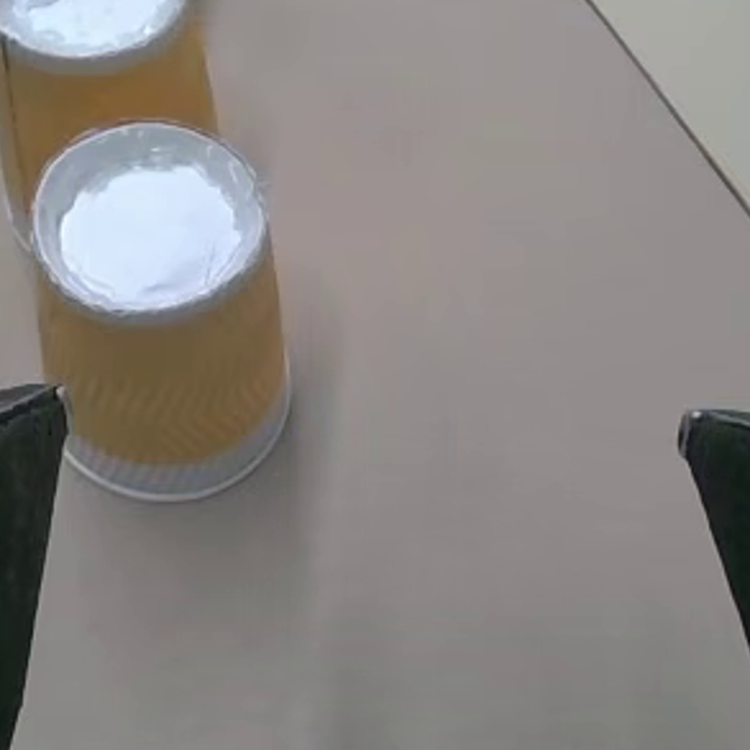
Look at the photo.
Width of the cup at pixel (157, 295) please. Answer in a sentence.
The width of the cup at pixel (157, 295) is 5.2 cm.
What's the distance from my viewpoint to the cup at pixel (157, 295)? Answer in a sentence.
From the lens, the cup at pixel (157, 295) is about 20.6 cm away.
